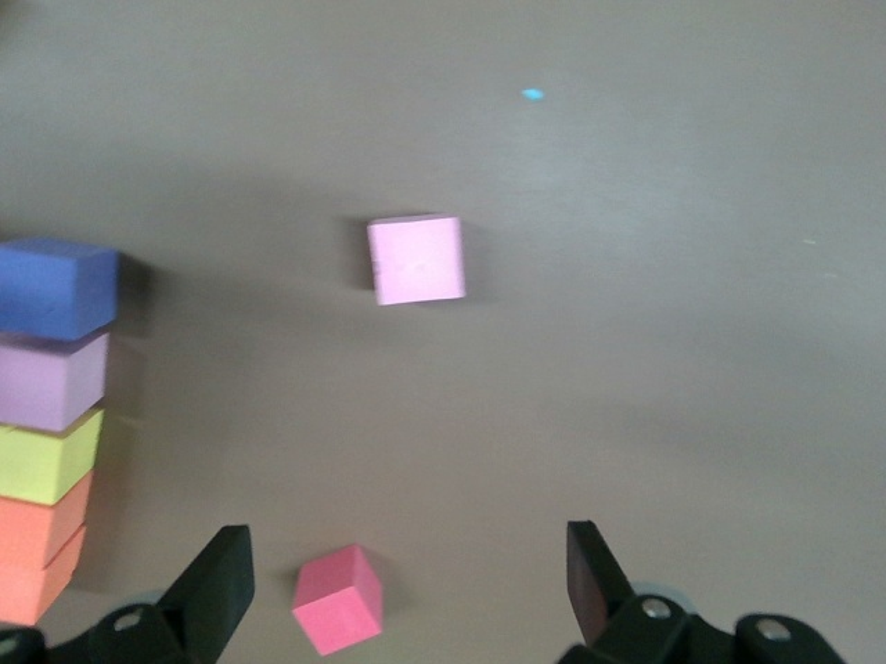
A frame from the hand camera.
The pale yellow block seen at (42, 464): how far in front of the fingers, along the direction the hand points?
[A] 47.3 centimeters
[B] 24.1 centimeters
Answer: B
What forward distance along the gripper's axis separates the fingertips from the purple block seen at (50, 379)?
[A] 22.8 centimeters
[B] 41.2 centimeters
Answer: A
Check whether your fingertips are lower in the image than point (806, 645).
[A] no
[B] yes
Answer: A
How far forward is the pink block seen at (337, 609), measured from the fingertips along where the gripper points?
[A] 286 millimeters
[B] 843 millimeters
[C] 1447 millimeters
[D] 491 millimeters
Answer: A
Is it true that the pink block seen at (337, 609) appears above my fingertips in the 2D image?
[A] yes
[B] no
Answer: B
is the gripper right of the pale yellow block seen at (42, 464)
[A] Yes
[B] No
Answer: A
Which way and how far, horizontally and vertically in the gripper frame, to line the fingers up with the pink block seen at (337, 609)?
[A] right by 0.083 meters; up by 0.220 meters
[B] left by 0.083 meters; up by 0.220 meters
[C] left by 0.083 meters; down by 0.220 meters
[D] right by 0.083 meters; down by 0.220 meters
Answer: C
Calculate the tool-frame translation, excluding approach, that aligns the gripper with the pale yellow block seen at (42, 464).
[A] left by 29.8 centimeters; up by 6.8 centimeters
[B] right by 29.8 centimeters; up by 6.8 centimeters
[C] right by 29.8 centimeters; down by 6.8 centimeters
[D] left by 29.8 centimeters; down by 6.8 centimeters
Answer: D
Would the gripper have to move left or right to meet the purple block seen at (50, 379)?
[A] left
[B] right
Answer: A
